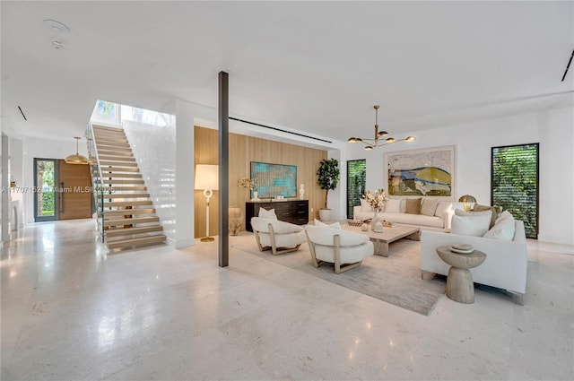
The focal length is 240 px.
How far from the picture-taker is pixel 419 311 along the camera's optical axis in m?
2.33

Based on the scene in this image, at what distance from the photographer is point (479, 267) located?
8.92 feet

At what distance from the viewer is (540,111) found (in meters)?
5.29

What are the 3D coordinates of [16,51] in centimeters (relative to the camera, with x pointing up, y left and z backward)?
(174, 338, -301)

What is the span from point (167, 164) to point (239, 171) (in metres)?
2.00

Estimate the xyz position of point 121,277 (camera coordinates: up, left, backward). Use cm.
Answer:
(-117, 222, -322)

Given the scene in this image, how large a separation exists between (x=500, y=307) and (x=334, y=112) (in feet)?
14.4

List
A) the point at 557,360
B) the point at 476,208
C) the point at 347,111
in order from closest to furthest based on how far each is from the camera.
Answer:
1. the point at 557,360
2. the point at 476,208
3. the point at 347,111

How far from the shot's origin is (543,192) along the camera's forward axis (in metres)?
5.24

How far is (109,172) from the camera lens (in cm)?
609

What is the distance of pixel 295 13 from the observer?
236 centimetres

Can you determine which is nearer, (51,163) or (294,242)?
(294,242)

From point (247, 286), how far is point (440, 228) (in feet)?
15.8

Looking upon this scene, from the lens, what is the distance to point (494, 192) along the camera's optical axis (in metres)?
5.87

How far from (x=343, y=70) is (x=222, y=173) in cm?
233

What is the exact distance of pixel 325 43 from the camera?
9.36ft

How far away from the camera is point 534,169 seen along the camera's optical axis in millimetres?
5367

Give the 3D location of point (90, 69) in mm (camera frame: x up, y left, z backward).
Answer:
(1757, 2856, -3486)

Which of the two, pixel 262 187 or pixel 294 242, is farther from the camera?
pixel 262 187

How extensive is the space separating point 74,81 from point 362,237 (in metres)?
5.15

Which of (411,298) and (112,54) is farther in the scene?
(112,54)

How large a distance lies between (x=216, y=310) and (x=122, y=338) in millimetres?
763

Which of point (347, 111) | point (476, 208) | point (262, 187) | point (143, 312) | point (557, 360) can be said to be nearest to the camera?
point (557, 360)
